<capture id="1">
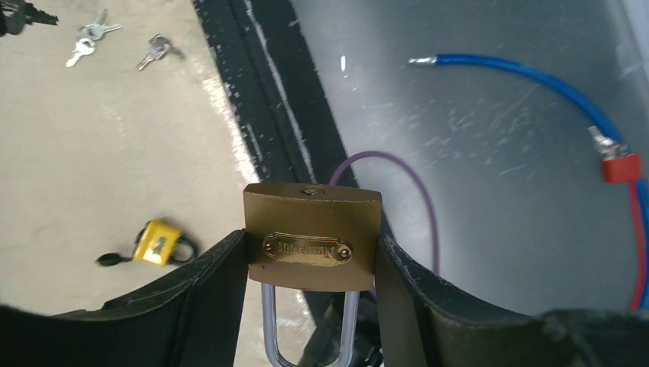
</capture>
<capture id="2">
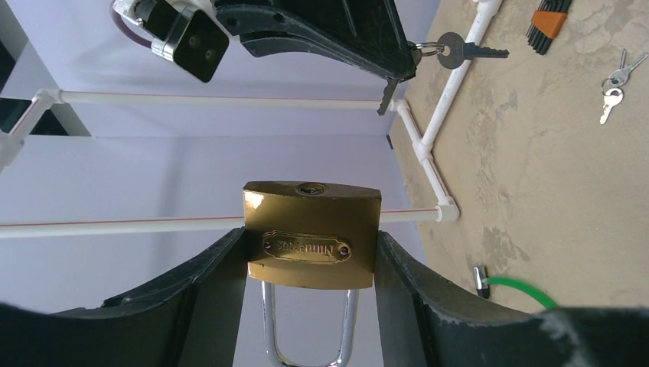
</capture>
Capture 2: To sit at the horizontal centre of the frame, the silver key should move left.
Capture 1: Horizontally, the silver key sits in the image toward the left.
